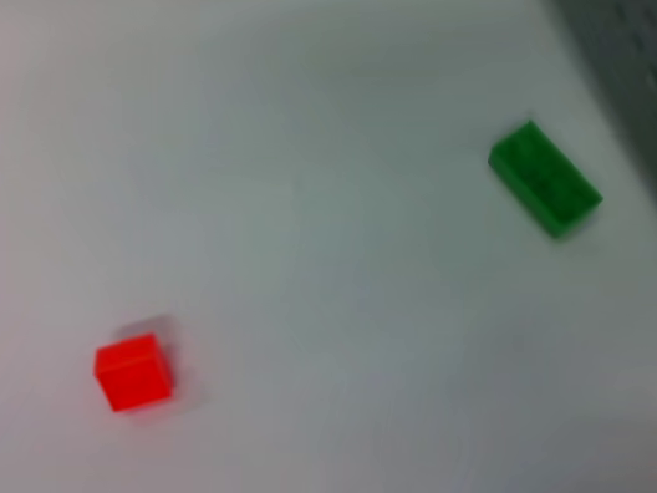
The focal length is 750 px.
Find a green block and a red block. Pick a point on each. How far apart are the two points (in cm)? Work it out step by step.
Green block: at (544, 177), depth ≈ 22.2 cm
Red block: at (135, 372), depth ≈ 19.8 cm
Difference across the image ≈ 12.4 cm
Depth difference = 22.2 - 19.8 = 2.4 cm
Distance = sqrt(difference across the image^2 + depth difference^2) = sqrt(12.4^2 + 2.4^2) = 12.6 cm
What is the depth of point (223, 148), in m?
0.232
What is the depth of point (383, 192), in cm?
22.7
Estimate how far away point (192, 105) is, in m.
0.238
